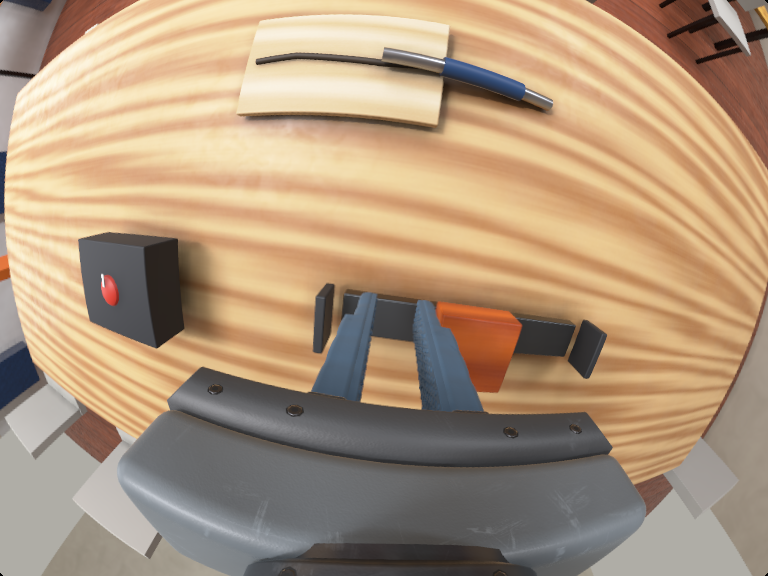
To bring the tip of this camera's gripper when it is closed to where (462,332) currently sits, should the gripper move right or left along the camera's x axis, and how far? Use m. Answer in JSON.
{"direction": "right", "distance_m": 0.058}

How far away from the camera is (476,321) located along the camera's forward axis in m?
0.23

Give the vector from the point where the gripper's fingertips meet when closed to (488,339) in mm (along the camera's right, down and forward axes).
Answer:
(83, 27, 29)

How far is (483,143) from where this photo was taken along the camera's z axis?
268 millimetres

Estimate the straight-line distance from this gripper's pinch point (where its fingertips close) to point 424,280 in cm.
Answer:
11.6

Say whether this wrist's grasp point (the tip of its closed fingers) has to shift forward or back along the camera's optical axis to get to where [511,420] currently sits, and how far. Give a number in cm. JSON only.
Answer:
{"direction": "back", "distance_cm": 13.5}

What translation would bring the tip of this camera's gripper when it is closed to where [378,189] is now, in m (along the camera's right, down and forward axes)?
(-0.014, -0.120, 0.081)

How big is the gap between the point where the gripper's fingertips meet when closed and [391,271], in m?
0.11

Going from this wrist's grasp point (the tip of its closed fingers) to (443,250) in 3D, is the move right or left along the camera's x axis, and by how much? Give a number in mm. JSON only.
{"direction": "right", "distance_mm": 56}

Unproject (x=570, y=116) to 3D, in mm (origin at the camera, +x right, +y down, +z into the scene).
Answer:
(221, -204, 249)

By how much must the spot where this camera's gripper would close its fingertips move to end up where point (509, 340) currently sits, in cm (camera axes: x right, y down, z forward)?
(10.3, 2.9, 2.9)

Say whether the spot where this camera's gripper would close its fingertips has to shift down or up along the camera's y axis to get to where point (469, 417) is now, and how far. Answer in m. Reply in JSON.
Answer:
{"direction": "down", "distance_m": 0.019}

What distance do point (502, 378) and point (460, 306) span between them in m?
0.08

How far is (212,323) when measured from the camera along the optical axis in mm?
342

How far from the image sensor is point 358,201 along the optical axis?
292 millimetres

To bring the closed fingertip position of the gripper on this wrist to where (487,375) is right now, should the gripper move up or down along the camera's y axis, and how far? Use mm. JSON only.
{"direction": "down", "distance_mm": 64}

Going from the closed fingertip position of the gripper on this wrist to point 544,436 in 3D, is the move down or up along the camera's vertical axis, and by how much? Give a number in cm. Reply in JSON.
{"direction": "down", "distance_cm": 2.5}

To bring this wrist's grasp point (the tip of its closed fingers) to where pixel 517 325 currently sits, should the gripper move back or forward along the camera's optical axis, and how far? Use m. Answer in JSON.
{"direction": "forward", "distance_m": 0.025}

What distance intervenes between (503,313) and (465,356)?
5.6cm

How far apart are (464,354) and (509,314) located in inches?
2.36
